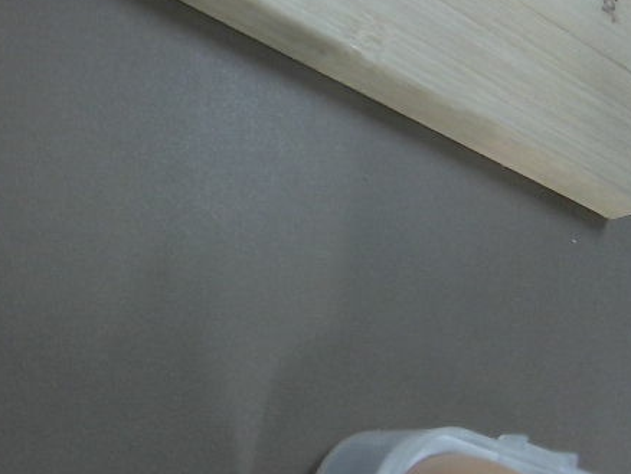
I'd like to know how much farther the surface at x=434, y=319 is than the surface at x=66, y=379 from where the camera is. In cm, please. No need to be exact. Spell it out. Seven centimetres.
